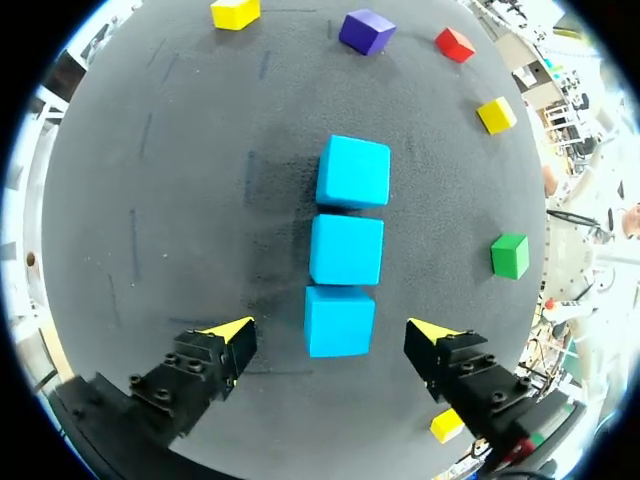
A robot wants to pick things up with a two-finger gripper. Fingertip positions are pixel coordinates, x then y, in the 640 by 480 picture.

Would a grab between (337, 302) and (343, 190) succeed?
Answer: No

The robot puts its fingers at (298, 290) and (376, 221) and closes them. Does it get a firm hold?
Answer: No

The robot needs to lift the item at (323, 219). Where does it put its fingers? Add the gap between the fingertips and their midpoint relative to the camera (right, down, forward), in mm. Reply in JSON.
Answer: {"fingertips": [[289, 245], [383, 248]], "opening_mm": 53, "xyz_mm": [5, 1, 113]}

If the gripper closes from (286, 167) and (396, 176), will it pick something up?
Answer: Yes

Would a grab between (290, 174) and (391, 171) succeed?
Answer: Yes

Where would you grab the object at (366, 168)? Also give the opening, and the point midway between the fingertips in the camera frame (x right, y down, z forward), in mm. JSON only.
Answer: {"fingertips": [[291, 164], [395, 187]], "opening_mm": 62, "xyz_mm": [9, -38, 112]}

